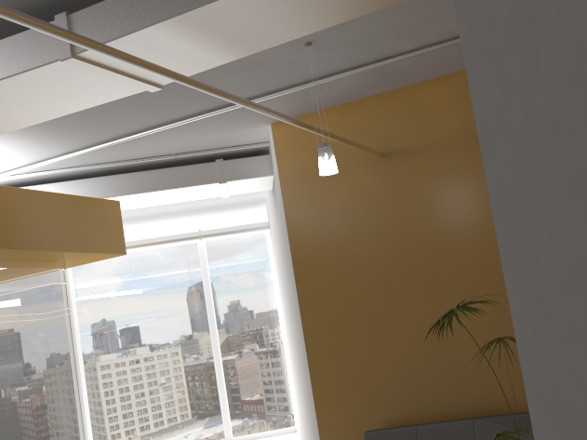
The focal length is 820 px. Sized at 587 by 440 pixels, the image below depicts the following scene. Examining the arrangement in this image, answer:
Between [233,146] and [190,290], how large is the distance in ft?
24.3

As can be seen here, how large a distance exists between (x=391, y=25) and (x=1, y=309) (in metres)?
5.28

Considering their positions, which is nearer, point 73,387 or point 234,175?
point 73,387

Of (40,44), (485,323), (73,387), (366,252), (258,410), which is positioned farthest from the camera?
(258,410)

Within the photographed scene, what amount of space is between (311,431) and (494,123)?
10.1 metres

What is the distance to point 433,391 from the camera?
8985 mm

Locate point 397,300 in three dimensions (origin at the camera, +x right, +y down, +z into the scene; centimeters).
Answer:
(118, 90, 925)

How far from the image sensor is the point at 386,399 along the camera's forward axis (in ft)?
30.3

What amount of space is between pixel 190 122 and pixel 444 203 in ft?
9.96

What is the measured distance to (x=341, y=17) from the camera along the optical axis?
19.4ft

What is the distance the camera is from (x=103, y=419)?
1733cm

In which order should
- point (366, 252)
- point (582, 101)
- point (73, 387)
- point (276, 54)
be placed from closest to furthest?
point (582, 101), point (276, 54), point (366, 252), point (73, 387)

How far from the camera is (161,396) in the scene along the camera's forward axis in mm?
17450

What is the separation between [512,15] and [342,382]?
326 inches

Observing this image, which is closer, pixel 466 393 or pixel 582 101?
pixel 582 101

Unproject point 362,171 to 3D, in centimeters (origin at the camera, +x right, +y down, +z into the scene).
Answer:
(80, -56, 955)

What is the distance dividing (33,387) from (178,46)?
5157 millimetres

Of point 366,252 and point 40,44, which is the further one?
point 366,252

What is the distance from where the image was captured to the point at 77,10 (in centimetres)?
630

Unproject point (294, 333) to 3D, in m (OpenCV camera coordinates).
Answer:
(0.02, 1.65, 11.97)

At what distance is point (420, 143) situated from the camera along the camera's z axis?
924 centimetres

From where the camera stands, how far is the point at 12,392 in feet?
30.4

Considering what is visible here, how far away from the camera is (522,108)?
1.53 m
